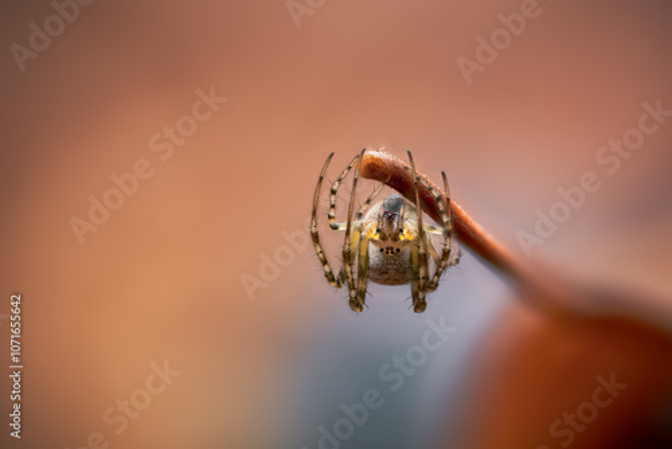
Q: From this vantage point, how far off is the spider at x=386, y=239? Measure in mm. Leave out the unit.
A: 63
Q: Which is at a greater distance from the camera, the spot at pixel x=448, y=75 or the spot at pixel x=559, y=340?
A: spot at pixel x=448, y=75
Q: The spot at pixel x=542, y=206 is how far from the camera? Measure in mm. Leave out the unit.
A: 88
